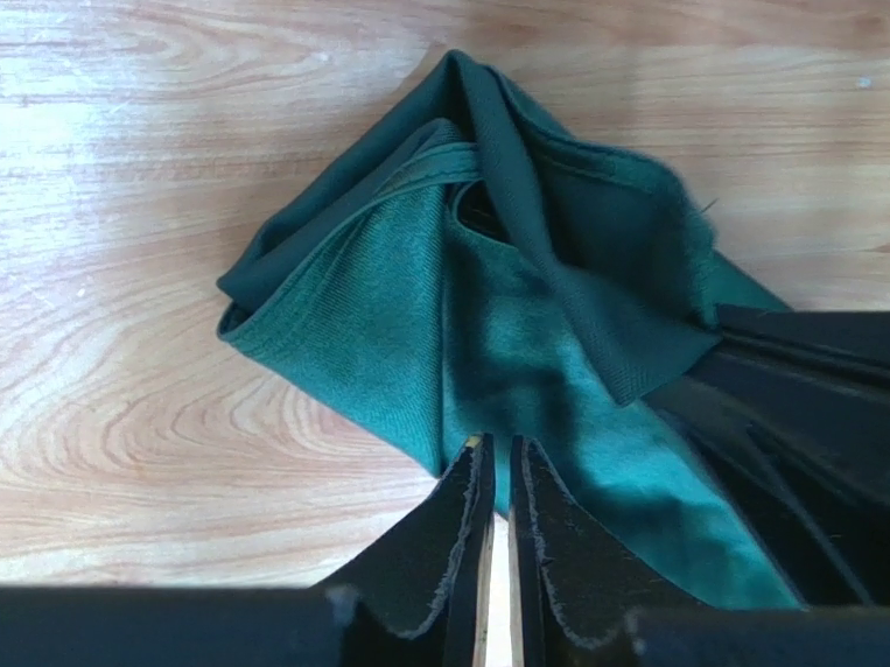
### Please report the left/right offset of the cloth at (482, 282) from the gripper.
5 mm to the left.

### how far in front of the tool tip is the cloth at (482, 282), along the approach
45 mm.

